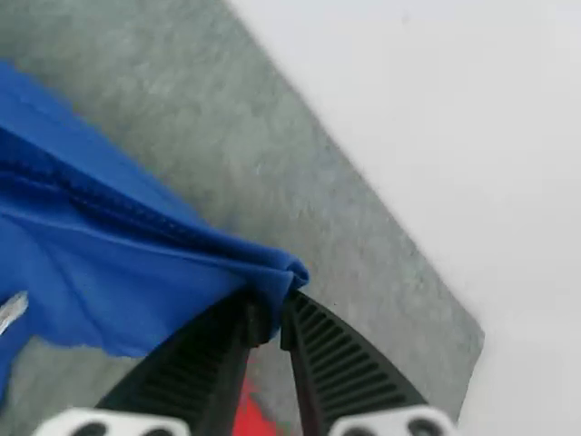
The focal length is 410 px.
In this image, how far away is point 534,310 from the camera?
20.28 inches

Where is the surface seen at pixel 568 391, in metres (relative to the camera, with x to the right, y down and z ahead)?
(0.314, 0.202, 0.475)

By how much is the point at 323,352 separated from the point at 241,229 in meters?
0.262

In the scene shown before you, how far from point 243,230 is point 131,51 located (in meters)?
0.162

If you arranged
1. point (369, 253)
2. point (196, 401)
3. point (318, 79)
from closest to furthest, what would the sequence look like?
point (196, 401) → point (318, 79) → point (369, 253)

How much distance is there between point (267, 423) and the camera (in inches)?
12.69

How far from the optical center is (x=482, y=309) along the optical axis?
56.7 cm

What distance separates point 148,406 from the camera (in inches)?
3.10

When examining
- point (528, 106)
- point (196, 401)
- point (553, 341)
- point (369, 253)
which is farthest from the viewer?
point (553, 341)

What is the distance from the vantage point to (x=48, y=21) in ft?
0.887

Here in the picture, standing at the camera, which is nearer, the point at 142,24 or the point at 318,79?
the point at 142,24

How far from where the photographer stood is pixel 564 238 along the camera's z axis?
0.412 m

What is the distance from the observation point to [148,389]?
0.083 meters

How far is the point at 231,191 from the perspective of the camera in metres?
0.349

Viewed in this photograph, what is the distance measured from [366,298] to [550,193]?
20.6 cm

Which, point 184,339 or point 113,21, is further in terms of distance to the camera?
point 113,21

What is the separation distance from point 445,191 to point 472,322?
247 mm

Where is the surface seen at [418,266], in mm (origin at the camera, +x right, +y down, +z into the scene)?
(151, 60, 515)

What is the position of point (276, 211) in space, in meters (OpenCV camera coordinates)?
(-0.021, -0.007, 0.378)

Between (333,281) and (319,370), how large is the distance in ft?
1.076

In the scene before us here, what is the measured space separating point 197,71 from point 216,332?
0.284 m

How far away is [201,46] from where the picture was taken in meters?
0.341
